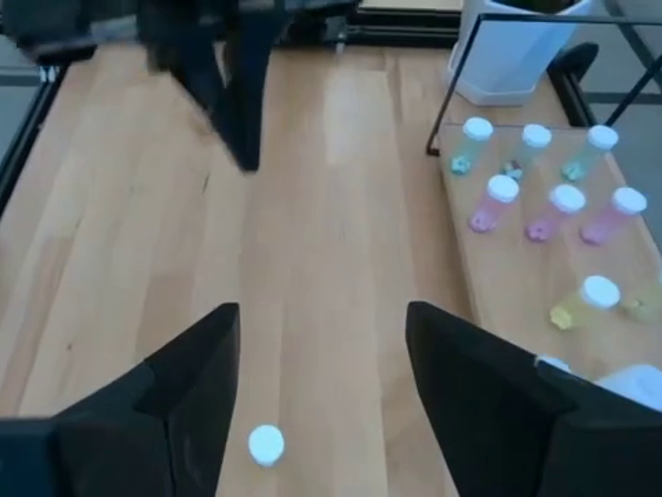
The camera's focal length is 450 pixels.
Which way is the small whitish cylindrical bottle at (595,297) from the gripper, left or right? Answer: right
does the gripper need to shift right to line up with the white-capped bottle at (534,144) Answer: yes
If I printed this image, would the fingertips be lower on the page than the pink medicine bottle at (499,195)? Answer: yes
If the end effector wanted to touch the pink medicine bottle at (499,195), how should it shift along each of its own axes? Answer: 0.189 meters to the right, 0.047 meters down, 0.297 meters forward
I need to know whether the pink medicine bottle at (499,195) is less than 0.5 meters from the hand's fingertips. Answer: yes
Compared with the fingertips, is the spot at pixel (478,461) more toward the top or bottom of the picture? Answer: bottom
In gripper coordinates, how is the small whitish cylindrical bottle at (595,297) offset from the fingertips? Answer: 0.237 meters to the right, 0.108 meters down, 0.214 meters forward
